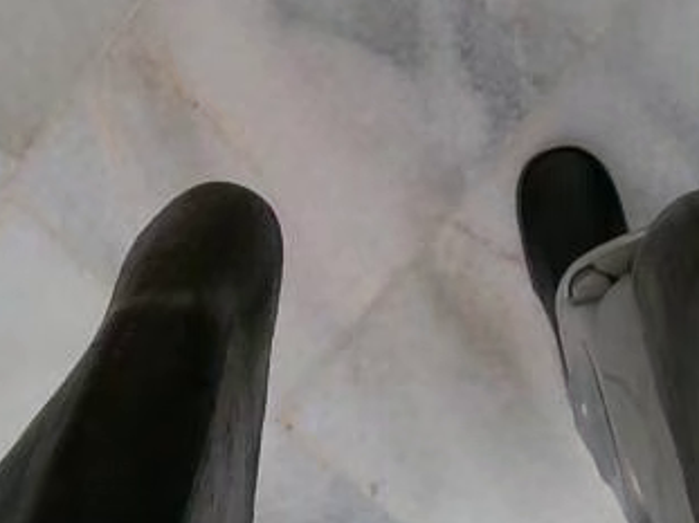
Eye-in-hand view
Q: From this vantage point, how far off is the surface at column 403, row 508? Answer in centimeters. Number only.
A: 67.5
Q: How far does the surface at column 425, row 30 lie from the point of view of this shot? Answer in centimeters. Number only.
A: 62.5
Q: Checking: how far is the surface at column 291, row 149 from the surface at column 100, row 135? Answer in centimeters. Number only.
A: 14.4
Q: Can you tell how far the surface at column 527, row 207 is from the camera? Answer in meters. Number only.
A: 0.618
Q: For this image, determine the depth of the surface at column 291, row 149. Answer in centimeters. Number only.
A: 65.4
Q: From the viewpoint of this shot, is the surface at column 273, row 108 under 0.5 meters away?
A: No
